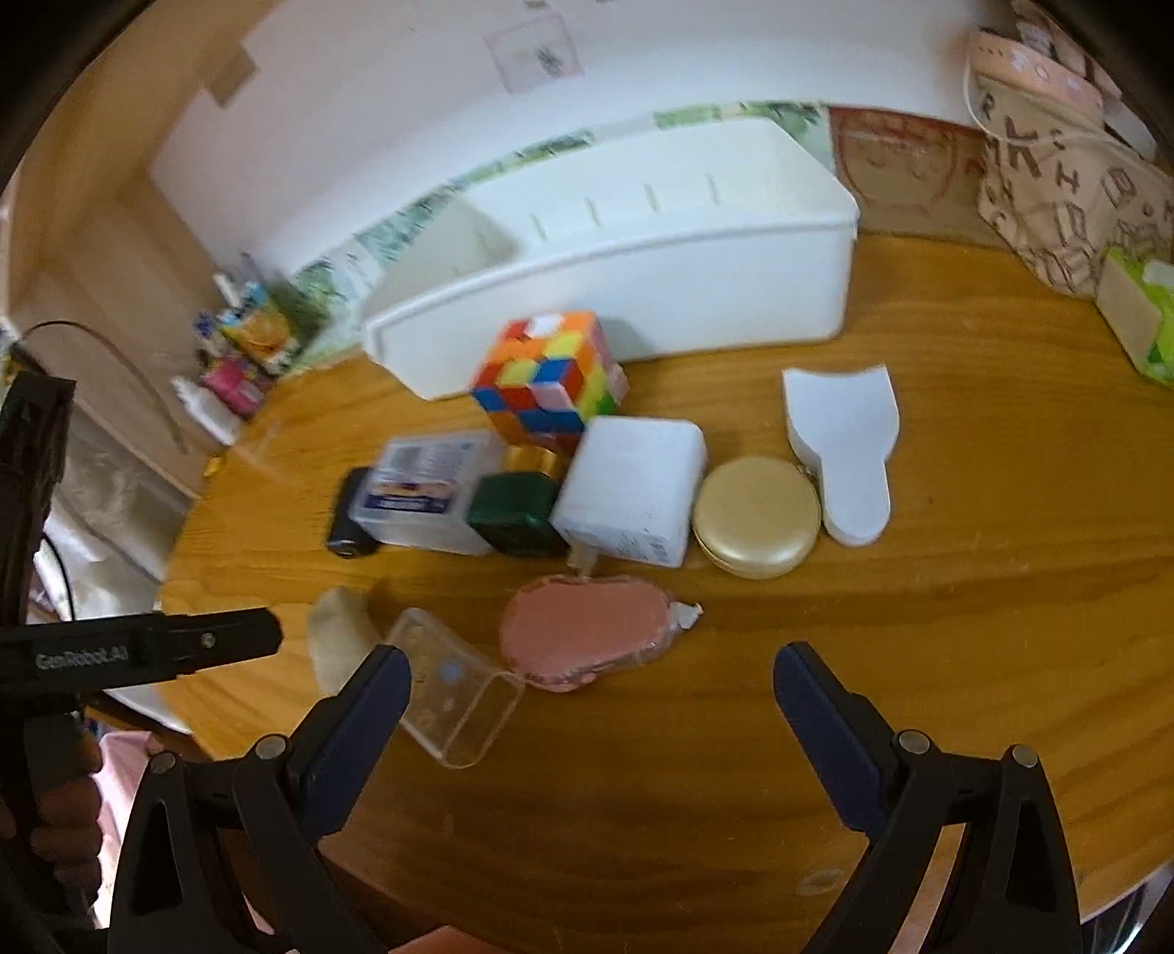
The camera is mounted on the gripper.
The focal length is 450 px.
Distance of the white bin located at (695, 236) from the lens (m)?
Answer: 0.174 m
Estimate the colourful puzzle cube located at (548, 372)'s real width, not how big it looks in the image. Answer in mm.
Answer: 76 mm
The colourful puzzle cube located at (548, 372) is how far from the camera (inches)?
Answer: 7.9 in
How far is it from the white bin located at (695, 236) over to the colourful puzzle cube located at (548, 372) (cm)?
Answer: 9.5 cm
